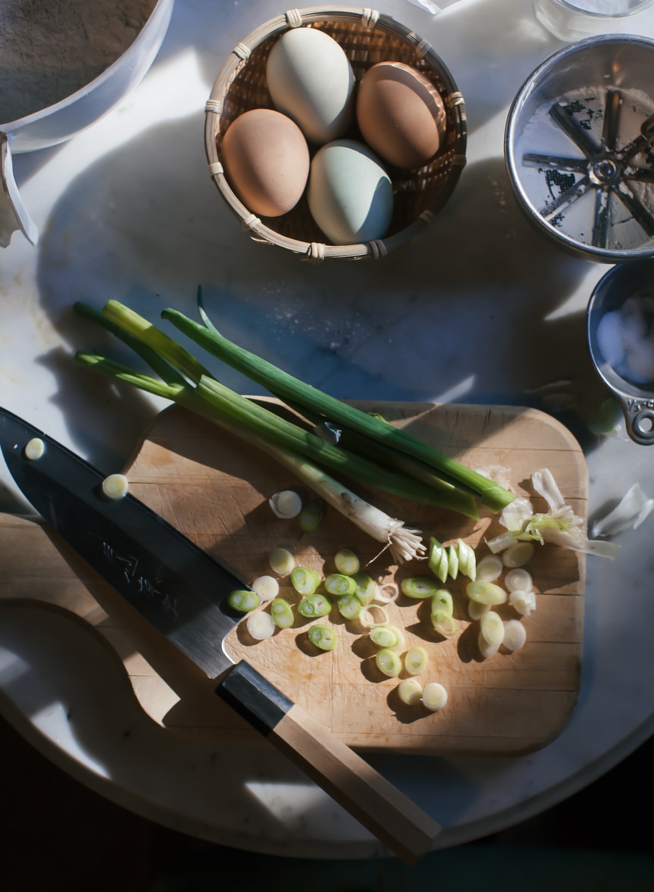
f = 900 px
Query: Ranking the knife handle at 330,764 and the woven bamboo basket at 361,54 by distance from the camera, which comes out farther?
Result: The woven bamboo basket
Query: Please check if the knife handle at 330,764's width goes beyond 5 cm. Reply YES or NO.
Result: NO
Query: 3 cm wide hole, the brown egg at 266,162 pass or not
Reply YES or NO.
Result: NO
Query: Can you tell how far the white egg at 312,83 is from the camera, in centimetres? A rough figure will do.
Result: Approximately 46 cm
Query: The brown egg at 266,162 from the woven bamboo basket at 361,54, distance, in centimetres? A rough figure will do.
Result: Approximately 9 cm
